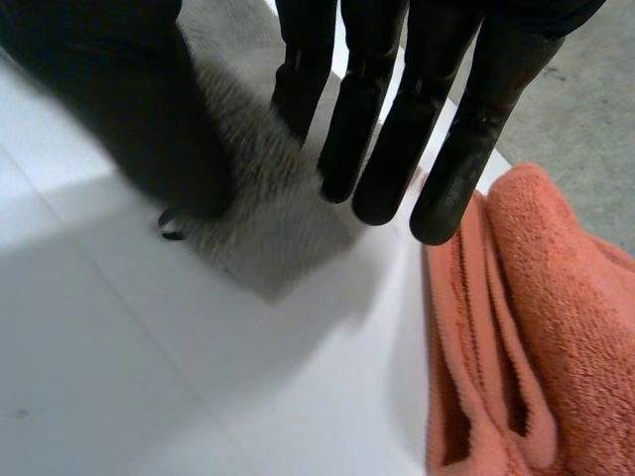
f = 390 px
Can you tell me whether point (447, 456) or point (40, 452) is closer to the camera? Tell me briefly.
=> Going with point (40, 452).
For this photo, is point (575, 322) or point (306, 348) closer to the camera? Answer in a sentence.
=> Point (306, 348) is closer to the camera.
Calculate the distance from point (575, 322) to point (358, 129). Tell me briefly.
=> Approximately 0.116 m.
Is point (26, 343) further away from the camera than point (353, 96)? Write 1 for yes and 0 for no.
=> 0
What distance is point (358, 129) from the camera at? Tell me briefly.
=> About 0.134 m.
